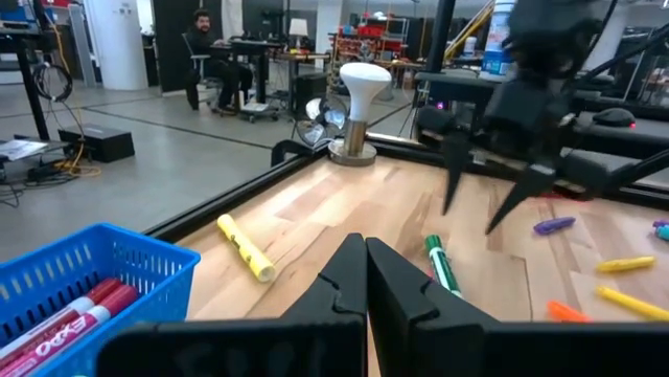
Work out how far the point at x=416, y=263 is from the camera's viewpoint. Give it in metres.
About 0.4 metres

Estimate depth: the yellow marker located at x=245, y=246. Give it in metres.
About 0.3 metres

Give me the depth of the point at x=358, y=19. Give it in metres.
About 5.2 metres

Is distance camera to the point at x=163, y=112 smaller than 9 metres? (Y/N)
Y

The point at x=210, y=272 to the point at x=283, y=94, how far in metres?
About 4.5 metres

When you look at this picture and think about how far things are from the camera, which would you say is nearer, the point at x=283, y=94 or the point at x=129, y=124?
The point at x=129, y=124

Estimate depth: the point at x=210, y=272. Give it in metres.
About 0.3 metres

What is the Euclidean distance between the point at x=416, y=263 and the yellow marker located at x=245, y=246 in metres?
About 0.2 metres

